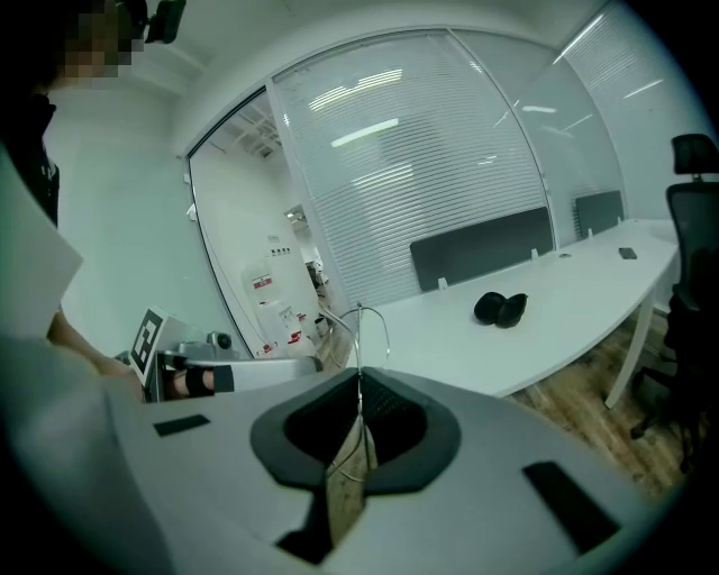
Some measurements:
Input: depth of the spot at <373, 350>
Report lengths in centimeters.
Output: around 46.9 cm
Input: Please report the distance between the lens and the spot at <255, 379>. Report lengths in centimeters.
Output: around 9.5 cm
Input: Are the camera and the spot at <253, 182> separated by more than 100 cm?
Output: yes
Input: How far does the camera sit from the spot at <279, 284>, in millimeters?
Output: around 1646 mm
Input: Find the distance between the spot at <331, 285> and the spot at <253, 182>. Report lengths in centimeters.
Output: around 220.0 cm
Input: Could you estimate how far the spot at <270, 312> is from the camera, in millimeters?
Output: around 1489 mm
